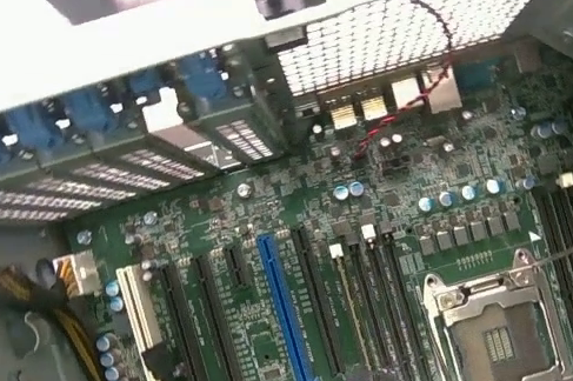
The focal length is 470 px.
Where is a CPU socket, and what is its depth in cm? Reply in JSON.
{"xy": [500, 347], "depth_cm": 27.5}
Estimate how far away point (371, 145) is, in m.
0.276
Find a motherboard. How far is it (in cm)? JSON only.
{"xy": [453, 260], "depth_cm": 27.6}
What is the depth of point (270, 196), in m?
0.277
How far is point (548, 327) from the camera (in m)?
0.269
